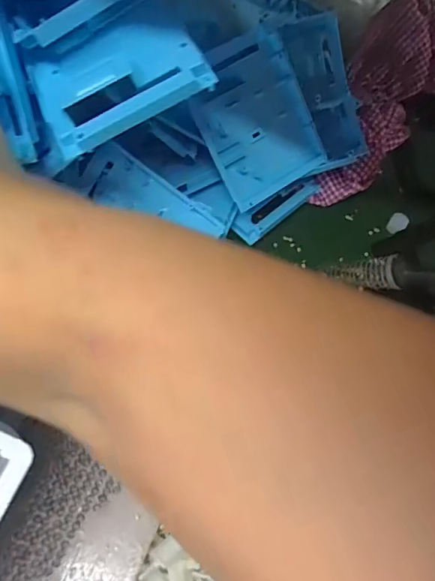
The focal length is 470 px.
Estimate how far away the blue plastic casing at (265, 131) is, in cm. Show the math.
Opposite edges: (222, 45), (285, 187)
Physical size ≈ 16.9 cm
Apparent size = √((285 − 222)² + (187 − 45)²) = 155 px
Depth = focal length × physical size / apparent size = 470 × 16.9 / 155 = 51.2 cm
